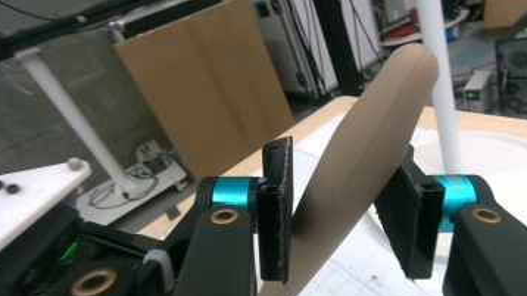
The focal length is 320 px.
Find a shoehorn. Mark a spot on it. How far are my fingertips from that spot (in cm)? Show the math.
Where the fingertips would meet: at (326, 170), depth ≈ 11.2 cm
Shoehorn: at (380, 114), depth ≈ 8.2 cm
Forward = object depth − fingertip depth = 8.2 − 11.2 = -3.0 cm
Right of the fingertips ≈ 1.1 cm
Down from the fingertips ≈ -1.6 cm
Distance = √(forward² + right² + down²) = √((-3.0)² + 1.1² + (-1.6)²) = 3.6 cm
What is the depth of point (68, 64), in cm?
199.6
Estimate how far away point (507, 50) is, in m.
1.408
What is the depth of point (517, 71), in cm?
142.7
